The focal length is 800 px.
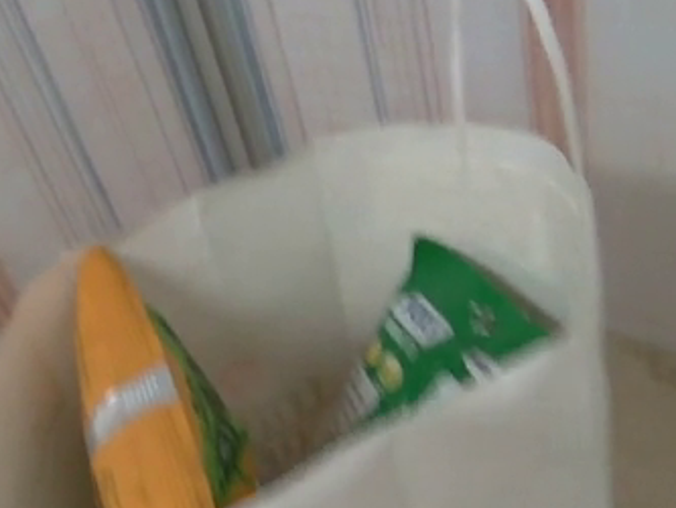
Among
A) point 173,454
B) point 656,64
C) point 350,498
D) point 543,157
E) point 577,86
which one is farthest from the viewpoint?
point 577,86

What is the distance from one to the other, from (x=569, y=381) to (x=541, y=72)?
33.6 centimetres

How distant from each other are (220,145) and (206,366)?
0.388 metres

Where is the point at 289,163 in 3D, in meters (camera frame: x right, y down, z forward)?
(-0.021, -0.037, 0.340)

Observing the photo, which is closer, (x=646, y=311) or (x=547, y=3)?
(x=547, y=3)

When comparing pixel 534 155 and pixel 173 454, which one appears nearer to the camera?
pixel 173 454

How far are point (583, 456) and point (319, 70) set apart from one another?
0.462 meters

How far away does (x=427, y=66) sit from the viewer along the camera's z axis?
0.562 meters

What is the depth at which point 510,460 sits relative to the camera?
0.689ft

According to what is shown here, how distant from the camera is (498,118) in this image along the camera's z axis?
54.6cm

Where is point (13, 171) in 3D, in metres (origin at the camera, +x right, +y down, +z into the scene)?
(-0.246, -0.063, 0.585)

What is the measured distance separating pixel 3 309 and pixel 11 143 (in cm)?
13.0

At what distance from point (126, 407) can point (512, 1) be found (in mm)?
357

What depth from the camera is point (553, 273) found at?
1.006 feet

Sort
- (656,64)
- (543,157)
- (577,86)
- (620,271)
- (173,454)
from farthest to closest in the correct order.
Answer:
(620,271)
(577,86)
(656,64)
(543,157)
(173,454)

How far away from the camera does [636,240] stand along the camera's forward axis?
1.729 ft

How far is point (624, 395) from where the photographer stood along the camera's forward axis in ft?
1.752

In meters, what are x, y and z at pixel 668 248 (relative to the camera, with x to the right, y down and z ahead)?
(0.196, -0.001, 0.516)

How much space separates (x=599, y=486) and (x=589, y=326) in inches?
1.87

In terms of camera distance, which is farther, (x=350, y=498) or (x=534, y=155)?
(x=534, y=155)

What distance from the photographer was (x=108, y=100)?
0.633 m

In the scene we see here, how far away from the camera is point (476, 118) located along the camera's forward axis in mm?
560

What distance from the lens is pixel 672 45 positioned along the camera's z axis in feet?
1.472
